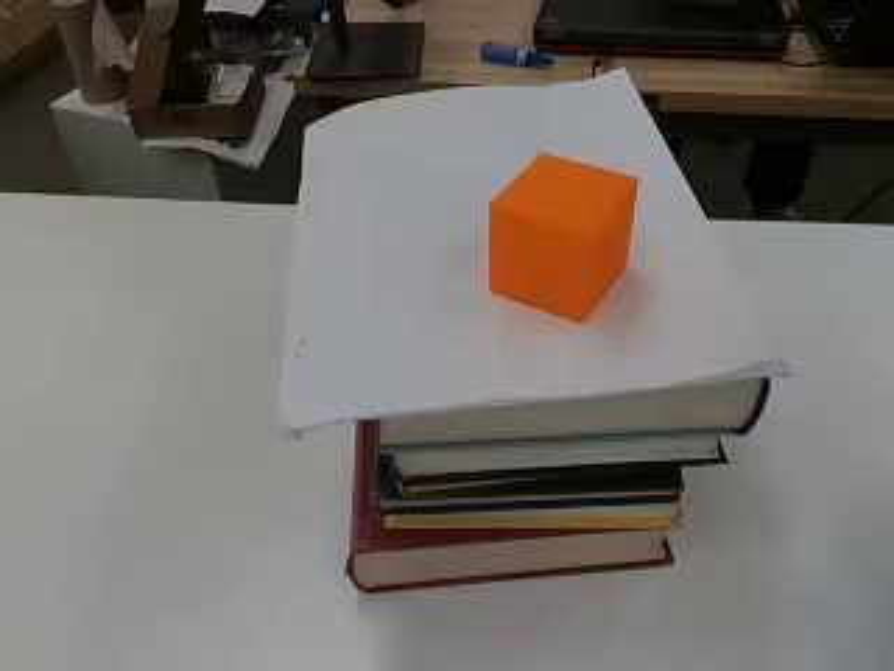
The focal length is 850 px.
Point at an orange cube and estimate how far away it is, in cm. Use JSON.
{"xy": [562, 236], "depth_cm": 36.0}
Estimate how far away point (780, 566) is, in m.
0.47
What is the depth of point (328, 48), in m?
1.26
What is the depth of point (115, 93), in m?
1.66
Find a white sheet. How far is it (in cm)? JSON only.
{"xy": [420, 264], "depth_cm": 42.9}
